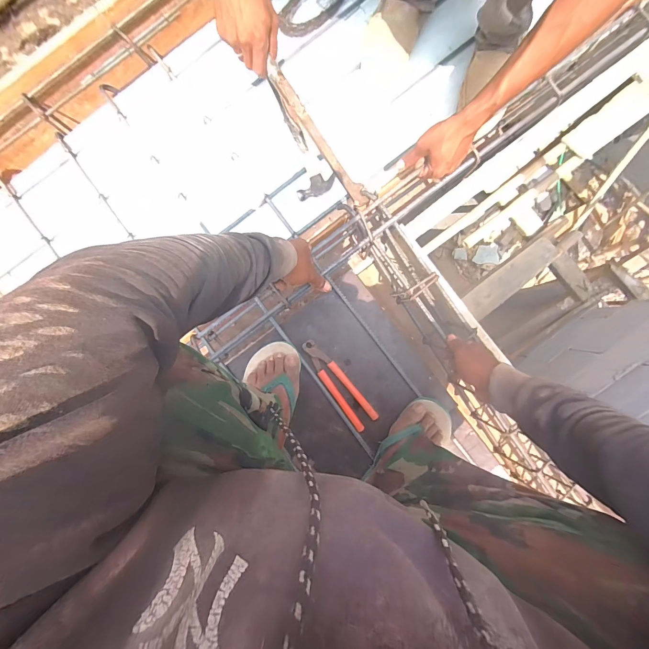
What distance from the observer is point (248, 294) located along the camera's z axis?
392mm

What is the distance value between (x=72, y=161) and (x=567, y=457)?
1.071 meters

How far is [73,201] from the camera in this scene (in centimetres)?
73.4

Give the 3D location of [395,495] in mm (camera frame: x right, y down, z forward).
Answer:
(126, 302, 576)

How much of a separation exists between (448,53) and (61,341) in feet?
2.970

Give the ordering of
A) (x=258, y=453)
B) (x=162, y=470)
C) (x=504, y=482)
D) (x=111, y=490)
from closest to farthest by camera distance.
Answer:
(x=111, y=490), (x=162, y=470), (x=258, y=453), (x=504, y=482)

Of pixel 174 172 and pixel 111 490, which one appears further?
pixel 174 172

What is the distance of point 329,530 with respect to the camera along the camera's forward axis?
21.5cm

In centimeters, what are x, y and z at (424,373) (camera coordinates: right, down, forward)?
(22.1, 10.8, 71.8)

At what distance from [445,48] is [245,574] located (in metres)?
0.969

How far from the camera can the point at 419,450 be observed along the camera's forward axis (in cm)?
64.9

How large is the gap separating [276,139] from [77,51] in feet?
1.545

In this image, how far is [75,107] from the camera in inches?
30.48

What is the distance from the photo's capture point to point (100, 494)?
0.160 meters

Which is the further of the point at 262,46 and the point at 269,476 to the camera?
the point at 262,46

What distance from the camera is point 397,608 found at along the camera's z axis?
0.578 ft

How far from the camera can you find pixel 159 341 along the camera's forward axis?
0.246m

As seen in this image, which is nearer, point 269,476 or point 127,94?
point 269,476

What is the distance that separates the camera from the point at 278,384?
67.7 centimetres

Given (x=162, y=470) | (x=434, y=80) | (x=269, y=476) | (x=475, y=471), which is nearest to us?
(x=162, y=470)

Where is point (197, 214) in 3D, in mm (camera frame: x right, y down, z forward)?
(-280, -242, 719)

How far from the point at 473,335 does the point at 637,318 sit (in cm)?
134.6

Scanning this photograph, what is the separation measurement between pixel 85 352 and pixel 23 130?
941 millimetres
